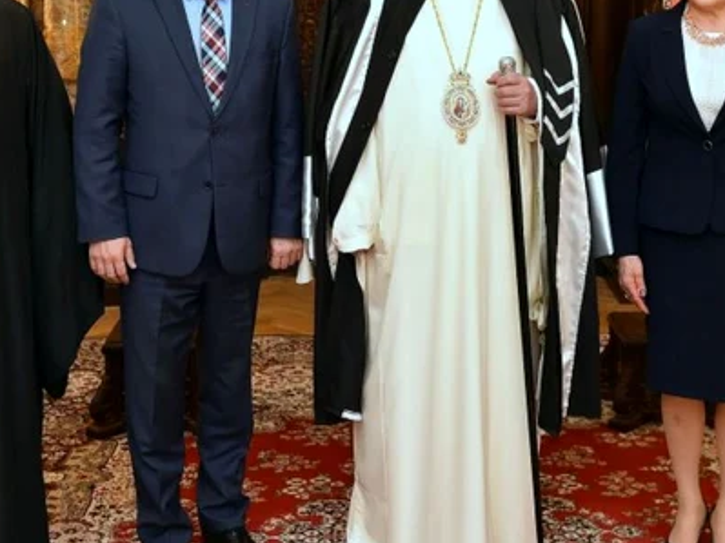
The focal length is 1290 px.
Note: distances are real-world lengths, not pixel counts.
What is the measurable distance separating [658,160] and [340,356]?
38.1 inches

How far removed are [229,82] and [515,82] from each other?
70 cm

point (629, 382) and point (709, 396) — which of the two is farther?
point (629, 382)

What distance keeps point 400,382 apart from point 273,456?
1.28 metres

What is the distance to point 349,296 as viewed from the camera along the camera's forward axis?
3369 millimetres

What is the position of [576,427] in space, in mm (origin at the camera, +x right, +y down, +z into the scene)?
(789, 575, 4753)

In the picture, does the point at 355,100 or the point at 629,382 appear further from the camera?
the point at 629,382

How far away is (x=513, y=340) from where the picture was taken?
3.28 metres

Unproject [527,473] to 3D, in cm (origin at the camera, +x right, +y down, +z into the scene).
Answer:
(43, 52, 335)

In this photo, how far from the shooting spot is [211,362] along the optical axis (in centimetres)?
338

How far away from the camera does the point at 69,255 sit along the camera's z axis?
3.23m

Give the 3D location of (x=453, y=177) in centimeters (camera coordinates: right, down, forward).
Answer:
(23, -24, 321)

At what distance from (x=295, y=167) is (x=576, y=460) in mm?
1681

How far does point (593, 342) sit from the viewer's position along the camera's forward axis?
342cm

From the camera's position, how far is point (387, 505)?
3.39 meters

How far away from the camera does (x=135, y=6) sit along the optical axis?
10.3ft

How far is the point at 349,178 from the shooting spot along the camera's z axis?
10.8 ft

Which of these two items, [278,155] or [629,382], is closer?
[278,155]

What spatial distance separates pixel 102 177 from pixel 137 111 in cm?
18

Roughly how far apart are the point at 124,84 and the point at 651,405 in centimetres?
251

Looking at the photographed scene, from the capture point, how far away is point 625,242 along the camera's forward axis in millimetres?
3379
